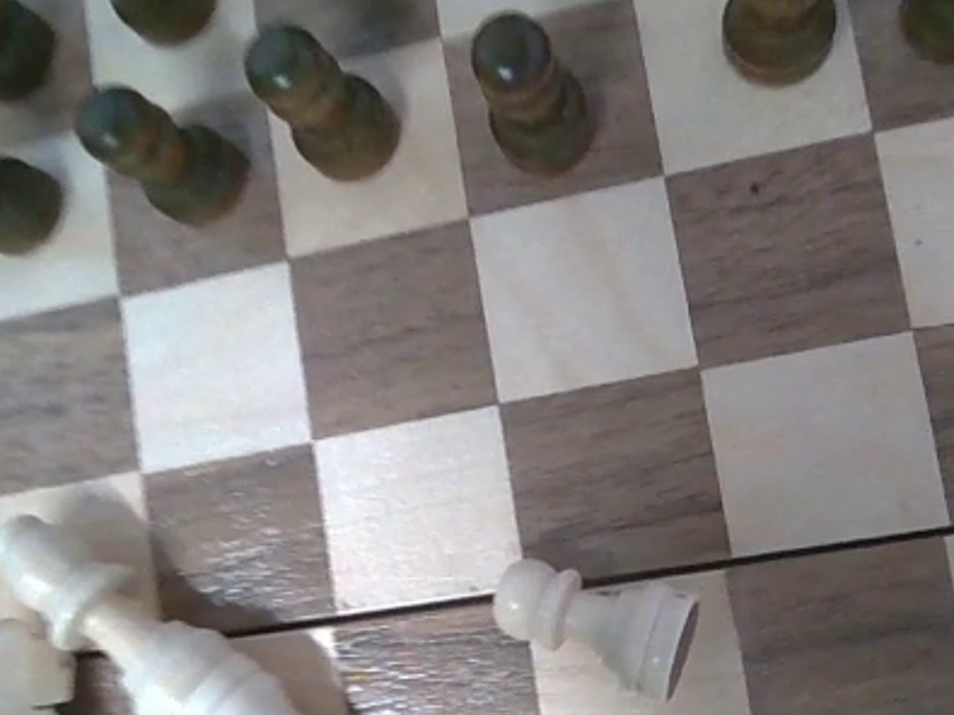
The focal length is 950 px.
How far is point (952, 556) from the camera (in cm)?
13.2
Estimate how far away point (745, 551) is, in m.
0.137
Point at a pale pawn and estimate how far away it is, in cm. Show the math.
Position in the image: (641, 626)
Edge pixels: (502, 583), (687, 653)
Size in the image = sqrt((687 - 502)**2 + (653 - 583)**2) = 198 px
Real size ~ 2.9 cm
Depth = focal length * real size / size in the image = 950 * 2.9 / 198 = 13.9 cm
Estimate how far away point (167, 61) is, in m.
0.158
